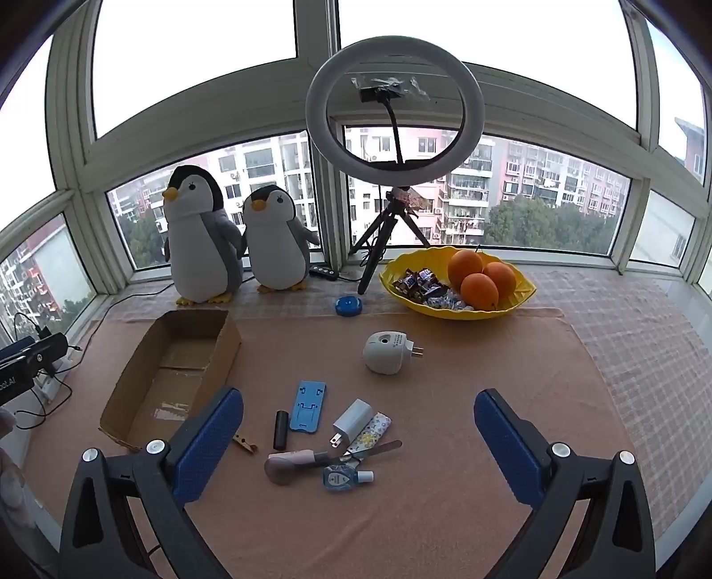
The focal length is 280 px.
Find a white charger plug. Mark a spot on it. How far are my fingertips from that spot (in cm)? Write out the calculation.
Where the fingertips would meet: at (359, 385), depth: about 12.9 cm
White charger plug: at (386, 350), depth: about 36.3 cm
Forward = object depth - fingertip depth = 36.3 - 12.9 = 23.4 cm
Right of the fingertips: about 3.8 cm
Down from the fingertips: about 1.8 cm
Distance = sqrt(forward^2 + right^2 + down^2) = sqrt(23.4^2 + 3.8^2 + 1.8^2) = 23.8 cm
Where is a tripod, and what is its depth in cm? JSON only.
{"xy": [396, 208], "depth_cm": 47.0}
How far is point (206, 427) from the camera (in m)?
0.076
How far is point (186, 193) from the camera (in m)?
0.422
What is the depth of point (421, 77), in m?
0.326
